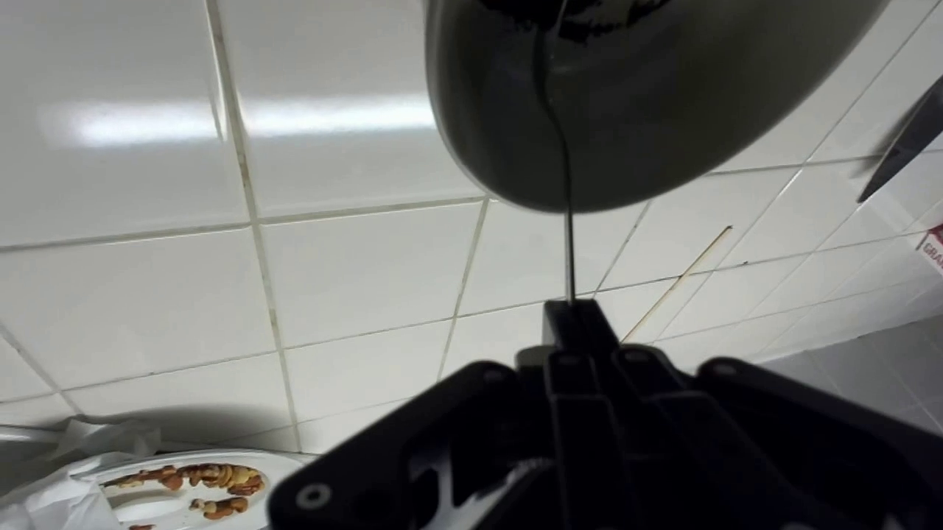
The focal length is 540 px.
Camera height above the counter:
18.3cm
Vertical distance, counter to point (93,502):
4.0cm
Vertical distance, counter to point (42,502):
4.1cm
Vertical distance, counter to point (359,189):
0.0cm
